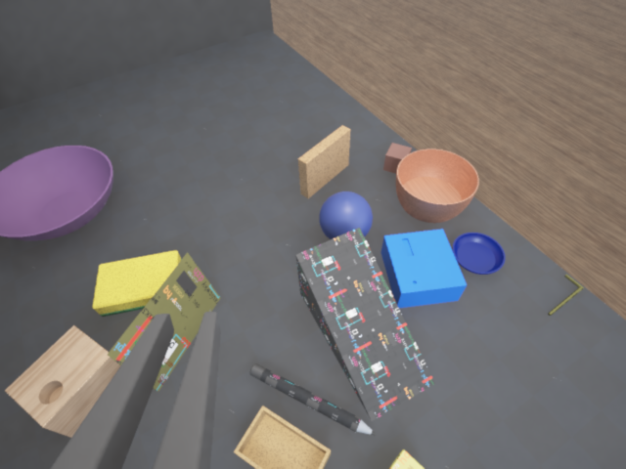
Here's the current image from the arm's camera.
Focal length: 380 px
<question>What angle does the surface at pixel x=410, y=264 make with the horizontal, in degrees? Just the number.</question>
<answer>0</answer>
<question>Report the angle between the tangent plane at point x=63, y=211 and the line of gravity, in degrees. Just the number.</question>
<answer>90</answer>
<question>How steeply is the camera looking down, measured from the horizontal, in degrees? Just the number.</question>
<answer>52</answer>
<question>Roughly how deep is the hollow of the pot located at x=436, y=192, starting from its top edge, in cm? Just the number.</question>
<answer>5</answer>
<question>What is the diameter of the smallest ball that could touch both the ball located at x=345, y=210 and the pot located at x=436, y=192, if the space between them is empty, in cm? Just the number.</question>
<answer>5</answer>
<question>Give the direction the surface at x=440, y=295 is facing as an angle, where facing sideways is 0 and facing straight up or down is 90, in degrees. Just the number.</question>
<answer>0</answer>
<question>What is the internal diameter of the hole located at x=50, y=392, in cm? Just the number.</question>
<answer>2</answer>
